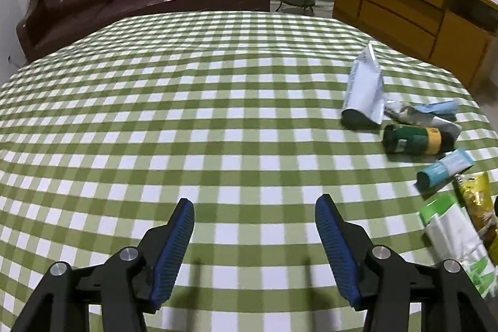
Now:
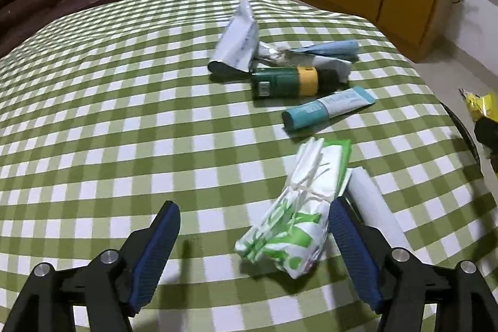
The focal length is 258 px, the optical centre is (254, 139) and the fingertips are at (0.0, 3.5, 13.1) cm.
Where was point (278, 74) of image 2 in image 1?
[413, 134]
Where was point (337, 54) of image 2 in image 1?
[445, 114]
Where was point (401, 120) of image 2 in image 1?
[491, 182]
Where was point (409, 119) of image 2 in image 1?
[496, 181]
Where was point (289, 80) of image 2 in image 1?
[421, 141]
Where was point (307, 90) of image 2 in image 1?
[432, 150]
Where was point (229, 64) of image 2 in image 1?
[365, 114]
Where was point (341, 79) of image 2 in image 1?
[453, 141]
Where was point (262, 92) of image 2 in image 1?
[398, 148]
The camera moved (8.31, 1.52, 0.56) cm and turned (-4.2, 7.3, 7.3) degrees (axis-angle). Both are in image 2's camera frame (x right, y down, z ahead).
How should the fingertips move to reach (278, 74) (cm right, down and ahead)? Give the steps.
In image 1: (413, 134)
Lens distortion: too large to triangulate
Depth by eye ≈ 18.2 cm
Right of the camera = (x - centre x) · depth / focal length = (278 - 254) · 18.2 / 258 = 1.7 cm
Down from the camera = (y - centre y) · depth / focal length = (74 - 139) · 18.2 / 258 = -4.6 cm
Offset = (right, down, depth) - fingertips = (1.7, -4.6, 18.2) - (0.0, 3.5, 13.1) = (1.7, -8.1, 5.1) cm
Between the fingers? no
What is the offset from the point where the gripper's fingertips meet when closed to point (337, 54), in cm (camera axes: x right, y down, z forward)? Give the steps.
In image 1: (445, 114)
Lens distortion: too large to triangulate
Depth by eye ≈ 22.0 cm
Right of the camera ≈ 7.7 cm
Down from the camera ≈ -7.9 cm
Offset = (right, down, depth) - fingertips = (7.7, -7.9, 22.0) - (0.0, 3.5, 13.1) = (7.7, -11.4, 8.9) cm
Between the fingers? no
